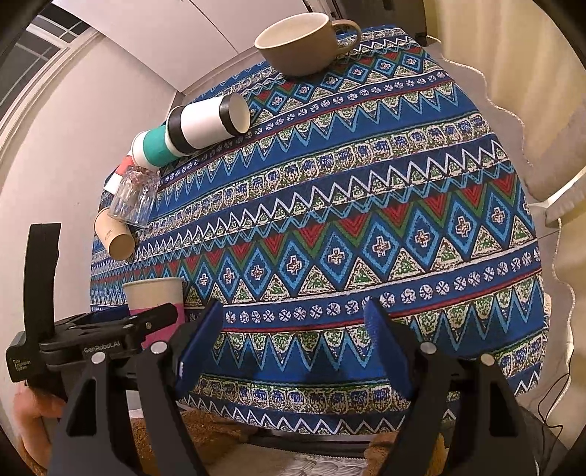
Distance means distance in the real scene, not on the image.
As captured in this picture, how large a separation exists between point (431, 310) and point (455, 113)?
7.45 inches

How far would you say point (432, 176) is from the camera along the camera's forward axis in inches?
6.42

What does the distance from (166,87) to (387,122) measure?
1615 millimetres

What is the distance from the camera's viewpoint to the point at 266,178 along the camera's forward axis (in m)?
0.23

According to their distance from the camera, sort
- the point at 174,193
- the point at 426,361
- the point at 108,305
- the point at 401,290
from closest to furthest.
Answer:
the point at 426,361, the point at 401,290, the point at 174,193, the point at 108,305

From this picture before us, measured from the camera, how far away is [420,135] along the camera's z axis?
17.3 centimetres

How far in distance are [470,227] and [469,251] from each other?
20 mm

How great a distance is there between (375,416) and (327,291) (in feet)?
0.39

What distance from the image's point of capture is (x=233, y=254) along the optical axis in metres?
0.23

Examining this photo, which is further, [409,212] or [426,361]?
[409,212]

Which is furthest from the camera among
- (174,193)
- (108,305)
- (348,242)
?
(108,305)

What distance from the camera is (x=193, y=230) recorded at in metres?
0.26

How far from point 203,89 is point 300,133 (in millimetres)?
1408

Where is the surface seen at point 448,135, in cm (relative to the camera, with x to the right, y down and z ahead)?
(14.5, -9.7, 16.2)

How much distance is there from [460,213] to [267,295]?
0.592ft

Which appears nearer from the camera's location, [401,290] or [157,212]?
[401,290]

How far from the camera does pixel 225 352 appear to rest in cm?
20.4

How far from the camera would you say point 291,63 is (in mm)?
220

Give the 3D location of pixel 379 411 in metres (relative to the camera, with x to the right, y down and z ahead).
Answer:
(0.070, 0.139, 0.135)

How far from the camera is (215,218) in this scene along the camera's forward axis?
0.25 meters

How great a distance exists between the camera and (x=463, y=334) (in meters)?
0.13

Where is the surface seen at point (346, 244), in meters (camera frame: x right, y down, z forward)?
(0.043, 0.005, 0.182)

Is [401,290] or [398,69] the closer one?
[401,290]
